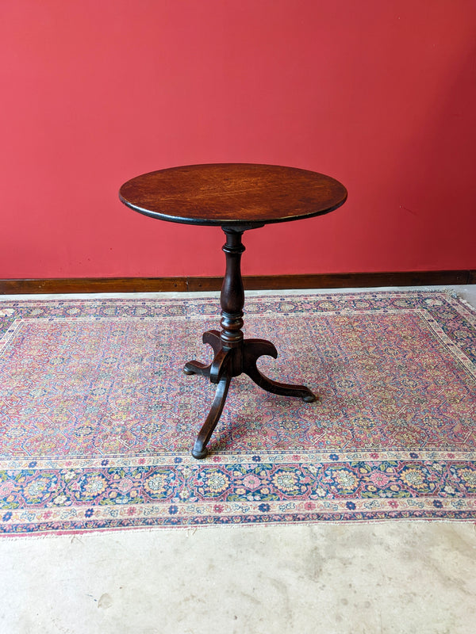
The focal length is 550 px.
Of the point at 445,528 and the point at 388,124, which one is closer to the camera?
the point at 445,528

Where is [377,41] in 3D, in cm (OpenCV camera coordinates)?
(75, -149, 296)

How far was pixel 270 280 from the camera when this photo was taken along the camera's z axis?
11.2 ft

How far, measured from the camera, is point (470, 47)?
3.01 m

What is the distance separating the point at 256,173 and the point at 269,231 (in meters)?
1.10

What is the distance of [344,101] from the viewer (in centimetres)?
308

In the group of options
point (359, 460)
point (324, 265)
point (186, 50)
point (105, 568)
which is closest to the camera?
point (105, 568)

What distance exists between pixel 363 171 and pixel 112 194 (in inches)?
58.5

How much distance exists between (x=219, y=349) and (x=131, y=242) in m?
1.27

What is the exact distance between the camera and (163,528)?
176cm

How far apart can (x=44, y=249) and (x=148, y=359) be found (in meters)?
1.14

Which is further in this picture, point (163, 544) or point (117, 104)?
point (117, 104)

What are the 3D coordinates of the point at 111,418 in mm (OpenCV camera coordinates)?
(-528, 425, 2281)

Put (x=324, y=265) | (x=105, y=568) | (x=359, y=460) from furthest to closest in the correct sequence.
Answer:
1. (x=324, y=265)
2. (x=359, y=460)
3. (x=105, y=568)

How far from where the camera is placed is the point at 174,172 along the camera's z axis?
7.43ft

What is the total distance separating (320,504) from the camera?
6.07ft

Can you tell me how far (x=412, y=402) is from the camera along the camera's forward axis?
93.7 inches

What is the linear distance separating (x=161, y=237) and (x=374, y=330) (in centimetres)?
137

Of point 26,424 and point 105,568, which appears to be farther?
point 26,424

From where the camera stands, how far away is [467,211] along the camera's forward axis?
338 cm

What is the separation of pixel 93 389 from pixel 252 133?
1.68 metres

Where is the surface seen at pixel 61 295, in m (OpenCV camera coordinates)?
(-1.09, -0.13, 3.38)

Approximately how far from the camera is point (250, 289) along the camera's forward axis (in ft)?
11.3
